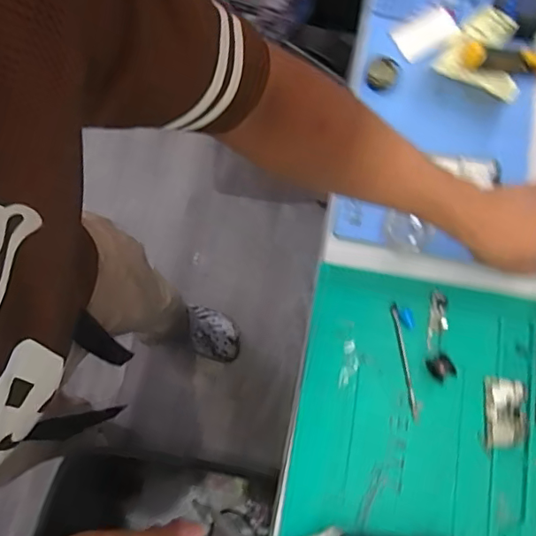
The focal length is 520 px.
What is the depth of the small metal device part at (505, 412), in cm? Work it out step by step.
Opposite edges: (504, 378), (505, 448)
Physical size across the view ≈ 7.6 cm
Apparent size = √((505 - 504)² + (448 - 378)²) = 70 px
Distance from the camera = focal length × physical size / apparent size = 520 × 7.6 / 70 = 56.5 cm
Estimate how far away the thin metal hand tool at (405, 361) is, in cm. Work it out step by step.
Opposite edges: (392, 303), (416, 420)
Physical size across the view ≈ 13.3 cm
Apparent size = √((416 - 392)² + (420 - 303)²) = 119 px
Distance from the camera = focal length × physical size / apparent size = 520 × 13.3 / 119 = 58.1 cm
